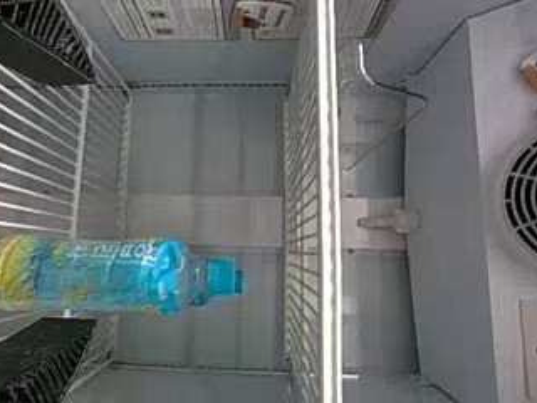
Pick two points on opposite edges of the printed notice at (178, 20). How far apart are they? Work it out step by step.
True size: about 13.9 cm
Opposite edges: (111, 20), (222, 20)
Apparent size = 222 - 111 = 111 px
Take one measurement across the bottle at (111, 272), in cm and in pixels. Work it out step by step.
True size: about 5.6 cm
Opposite edges: (110, 310), (112, 241)
Apparent size = sqrt((112 - 110)^2 + (310 - 241)^2) = 69 px
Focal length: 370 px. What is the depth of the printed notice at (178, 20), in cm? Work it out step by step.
Depth = focal length * true size / apparent size = 370 * 13.9 / 111 = 46.3 cm
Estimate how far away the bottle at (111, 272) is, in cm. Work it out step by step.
Depth = focal length * true size / apparent size = 370 * 5.6 / 69 = 30.0 cm
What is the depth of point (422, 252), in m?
0.529
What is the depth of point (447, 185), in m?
0.468
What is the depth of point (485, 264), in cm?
38.9
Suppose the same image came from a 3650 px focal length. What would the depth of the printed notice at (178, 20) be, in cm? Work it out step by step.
Depth = focal length * true size / apparent size = 3650 * 13.9 / 111 = 457.1 cm
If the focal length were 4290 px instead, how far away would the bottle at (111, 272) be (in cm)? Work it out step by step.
Depth = focal length * true size / apparent size = 4290 * 5.6 / 69 = 348.2 cm
